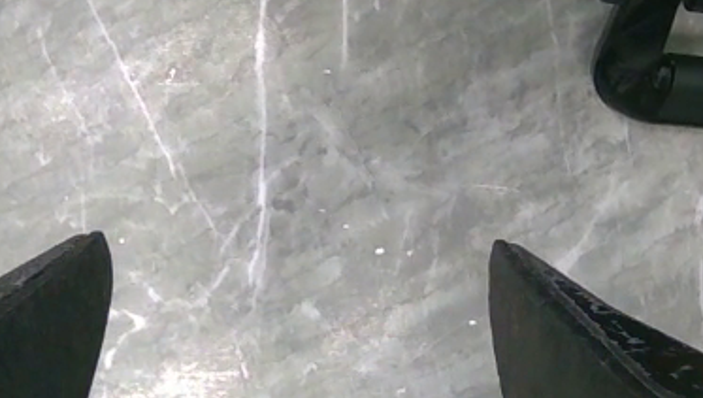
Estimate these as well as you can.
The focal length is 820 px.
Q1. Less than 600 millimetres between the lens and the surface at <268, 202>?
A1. Yes

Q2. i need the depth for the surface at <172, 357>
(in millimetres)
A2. 309 millimetres

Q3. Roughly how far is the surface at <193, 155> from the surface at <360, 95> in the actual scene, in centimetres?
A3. 6.5 centimetres

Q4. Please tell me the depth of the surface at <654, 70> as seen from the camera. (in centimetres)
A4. 26.6 centimetres

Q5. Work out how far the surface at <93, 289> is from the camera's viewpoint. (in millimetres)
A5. 139 millimetres

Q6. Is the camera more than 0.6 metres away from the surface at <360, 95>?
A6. No

